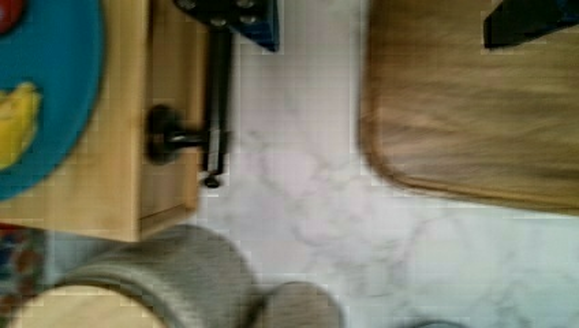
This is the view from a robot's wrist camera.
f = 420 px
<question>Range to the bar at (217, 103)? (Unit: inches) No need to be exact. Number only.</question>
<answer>13</answer>
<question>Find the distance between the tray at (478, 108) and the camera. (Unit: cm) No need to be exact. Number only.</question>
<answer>38</answer>
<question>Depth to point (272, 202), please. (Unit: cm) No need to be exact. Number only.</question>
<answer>43</answer>
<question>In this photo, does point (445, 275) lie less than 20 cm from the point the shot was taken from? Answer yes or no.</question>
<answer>no</answer>
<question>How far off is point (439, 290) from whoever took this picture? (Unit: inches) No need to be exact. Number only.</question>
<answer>16</answer>
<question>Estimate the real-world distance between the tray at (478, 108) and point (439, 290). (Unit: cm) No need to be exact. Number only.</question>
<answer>18</answer>
